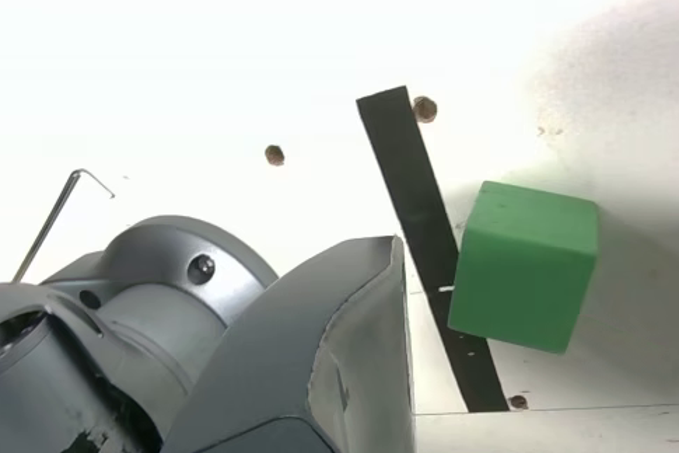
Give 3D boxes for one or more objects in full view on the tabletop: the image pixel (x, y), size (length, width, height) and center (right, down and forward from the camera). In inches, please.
1. green cube: [525, 265], [1.5, 1.5, 1.6], [2.4, 0.4, 7.1] in

